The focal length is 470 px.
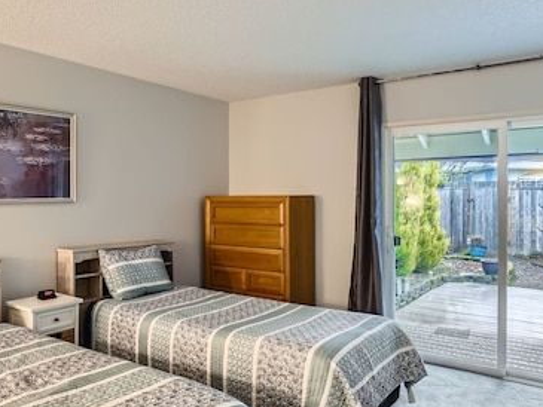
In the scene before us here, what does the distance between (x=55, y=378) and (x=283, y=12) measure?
2.16 m

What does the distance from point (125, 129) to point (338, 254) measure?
2.17 m

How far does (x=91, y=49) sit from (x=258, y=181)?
83.9 inches

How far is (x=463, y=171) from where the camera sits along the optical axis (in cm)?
401

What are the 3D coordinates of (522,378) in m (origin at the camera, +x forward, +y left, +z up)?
(3.70, -1.87, -1.32)

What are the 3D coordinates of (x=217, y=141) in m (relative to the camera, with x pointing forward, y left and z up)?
(4.86, 0.57, 0.63)

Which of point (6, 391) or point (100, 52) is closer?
point (6, 391)

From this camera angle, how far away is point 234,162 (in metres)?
4.97

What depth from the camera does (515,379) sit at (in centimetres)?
370

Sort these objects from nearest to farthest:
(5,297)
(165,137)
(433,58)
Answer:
(5,297)
(433,58)
(165,137)

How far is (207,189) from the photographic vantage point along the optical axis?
4730 millimetres

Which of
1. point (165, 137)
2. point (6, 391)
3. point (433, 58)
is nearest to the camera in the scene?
point (6, 391)

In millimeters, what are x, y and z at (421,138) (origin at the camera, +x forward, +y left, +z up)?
(4171, -1261, 547)

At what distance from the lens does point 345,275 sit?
4.30 metres

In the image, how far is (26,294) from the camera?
316 cm

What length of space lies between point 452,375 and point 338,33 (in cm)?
270

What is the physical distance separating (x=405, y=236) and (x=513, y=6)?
6.86 ft

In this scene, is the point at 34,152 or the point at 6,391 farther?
the point at 34,152

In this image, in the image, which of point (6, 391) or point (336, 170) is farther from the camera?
point (336, 170)

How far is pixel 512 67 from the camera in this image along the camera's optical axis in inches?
144

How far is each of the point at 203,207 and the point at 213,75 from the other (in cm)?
135

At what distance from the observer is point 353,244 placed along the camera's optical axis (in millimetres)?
4251

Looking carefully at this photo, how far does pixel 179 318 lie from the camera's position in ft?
9.42
